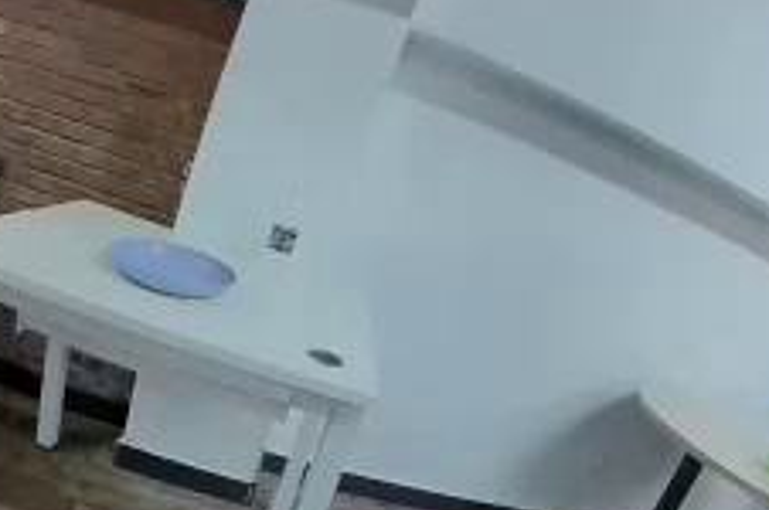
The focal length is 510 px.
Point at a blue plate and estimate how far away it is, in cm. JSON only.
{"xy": [168, 266], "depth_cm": 99.4}
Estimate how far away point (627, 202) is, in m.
1.654
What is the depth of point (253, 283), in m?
1.110
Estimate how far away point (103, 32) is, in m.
1.330
